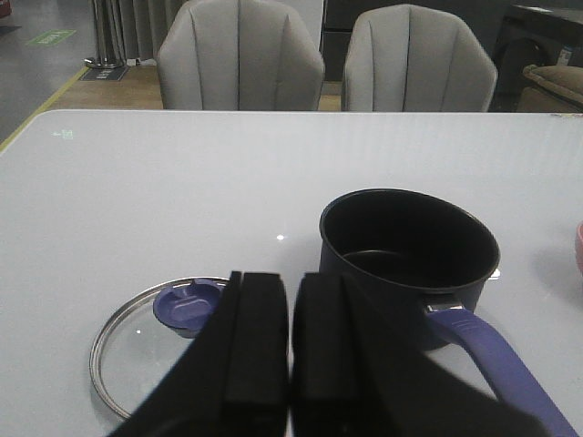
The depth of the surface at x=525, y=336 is 44 cm.
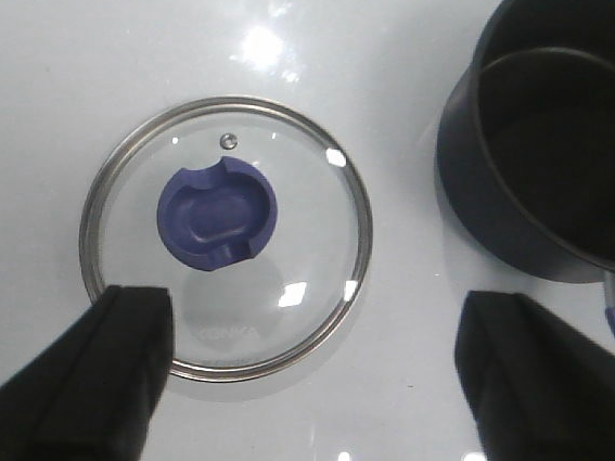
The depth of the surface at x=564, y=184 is 33 cm.
